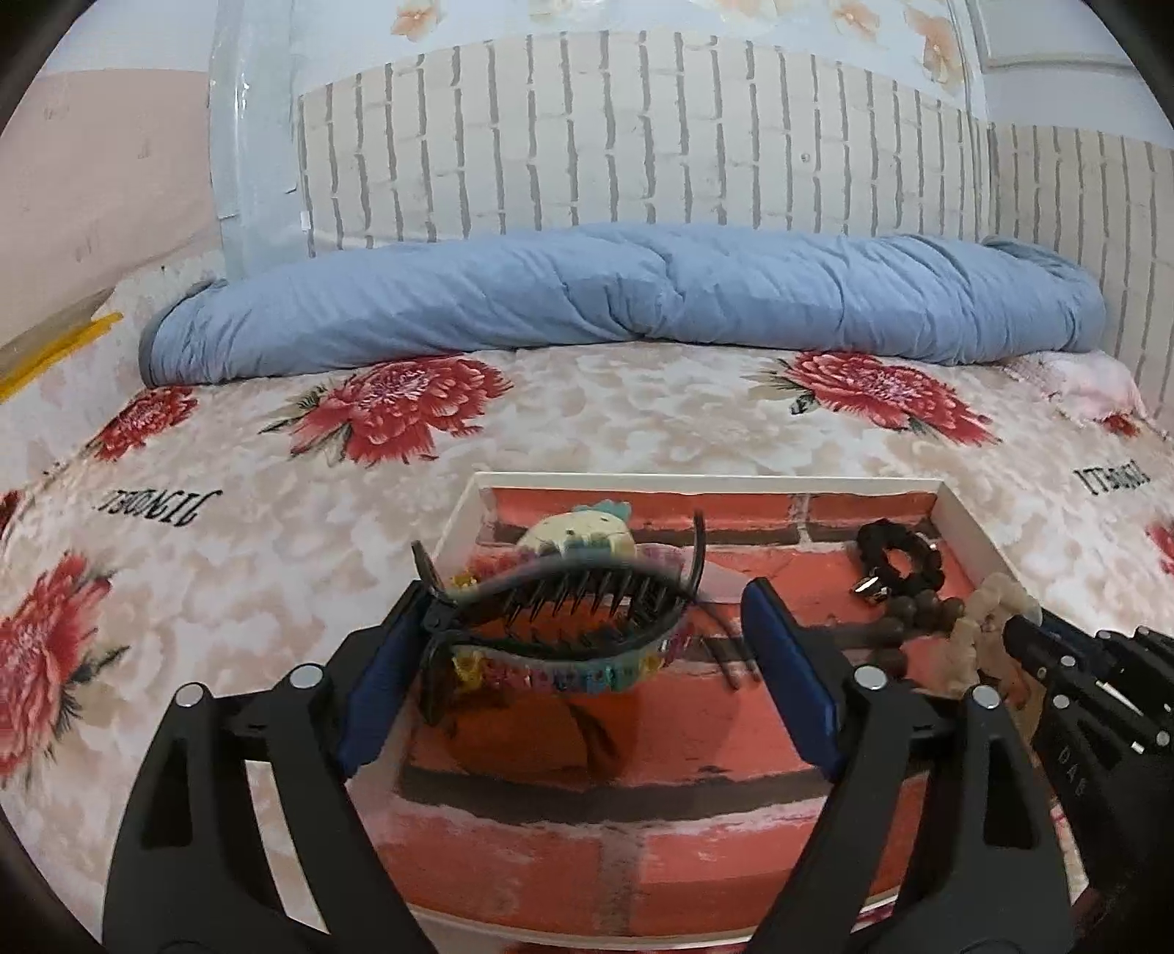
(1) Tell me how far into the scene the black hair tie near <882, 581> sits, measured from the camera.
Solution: In this image, the depth of the black hair tie near <882, 581> is roughly 21.1 centimeters.
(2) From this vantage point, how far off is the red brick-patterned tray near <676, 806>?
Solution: Looking through the camera, the red brick-patterned tray near <676, 806> is about 13.6 centimeters away.
